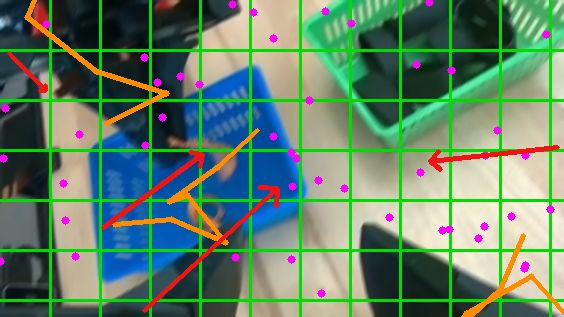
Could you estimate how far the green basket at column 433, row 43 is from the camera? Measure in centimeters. 25.5 cm
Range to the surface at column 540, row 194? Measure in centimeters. 22.7 cm
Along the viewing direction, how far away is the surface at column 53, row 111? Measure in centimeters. 39.9 cm
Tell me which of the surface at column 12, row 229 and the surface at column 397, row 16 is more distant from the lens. the surface at column 12, row 229
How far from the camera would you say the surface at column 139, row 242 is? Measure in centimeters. 27.1 cm
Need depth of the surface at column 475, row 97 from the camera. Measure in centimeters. 24.0 cm
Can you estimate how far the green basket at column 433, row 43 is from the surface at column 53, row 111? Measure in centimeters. 39.9 cm
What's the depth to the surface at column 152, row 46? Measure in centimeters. 21.4 cm
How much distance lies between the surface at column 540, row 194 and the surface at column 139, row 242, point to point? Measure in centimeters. 28.5 cm
